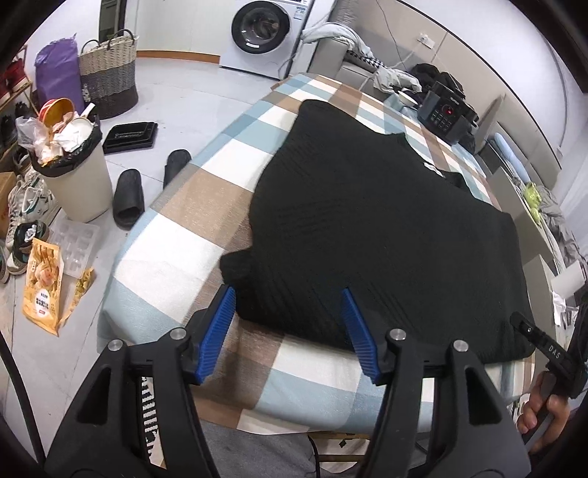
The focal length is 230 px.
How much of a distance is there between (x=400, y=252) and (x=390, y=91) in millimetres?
1599

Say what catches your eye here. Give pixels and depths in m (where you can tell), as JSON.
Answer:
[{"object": "full waste bin", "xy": [70, 172]}, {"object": "washing machine", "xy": [261, 33]}, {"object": "snack bag", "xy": [40, 287]}, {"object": "basket", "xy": [108, 77]}, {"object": "checked tablecloth", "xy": [183, 257], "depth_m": 0.175}, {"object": "black knit garment", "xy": [367, 220], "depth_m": 0.223}]

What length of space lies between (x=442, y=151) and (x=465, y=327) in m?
0.53

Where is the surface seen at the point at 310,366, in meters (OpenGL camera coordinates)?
(0.019, -0.099, -0.150)

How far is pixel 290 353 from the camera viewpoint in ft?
0.51

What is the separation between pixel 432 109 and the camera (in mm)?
824

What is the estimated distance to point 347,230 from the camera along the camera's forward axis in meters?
0.21

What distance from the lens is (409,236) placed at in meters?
0.23

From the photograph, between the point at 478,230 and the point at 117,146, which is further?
the point at 117,146

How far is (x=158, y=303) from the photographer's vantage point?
0.15 meters

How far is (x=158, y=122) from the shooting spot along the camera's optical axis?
1.09 m

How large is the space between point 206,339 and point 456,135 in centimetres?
131.0

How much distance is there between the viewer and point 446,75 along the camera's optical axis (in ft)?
4.41

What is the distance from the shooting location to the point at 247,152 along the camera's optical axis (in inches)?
10.68

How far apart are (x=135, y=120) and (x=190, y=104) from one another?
39.7 cm

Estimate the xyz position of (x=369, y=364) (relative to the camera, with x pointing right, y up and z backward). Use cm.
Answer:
(3.0, -4.6, -6.7)

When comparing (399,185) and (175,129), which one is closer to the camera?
(399,185)

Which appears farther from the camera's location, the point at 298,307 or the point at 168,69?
the point at 168,69
